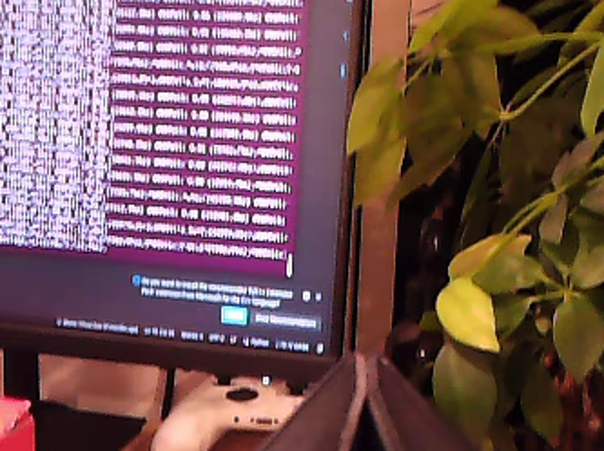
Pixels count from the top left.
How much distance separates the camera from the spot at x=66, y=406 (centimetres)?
72.4
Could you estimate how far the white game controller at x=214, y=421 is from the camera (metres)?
0.631
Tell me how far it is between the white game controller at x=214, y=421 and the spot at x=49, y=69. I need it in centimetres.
28.2
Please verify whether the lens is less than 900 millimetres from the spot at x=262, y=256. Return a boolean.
true
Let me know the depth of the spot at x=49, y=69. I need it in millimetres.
530
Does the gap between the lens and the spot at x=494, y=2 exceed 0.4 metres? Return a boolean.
true
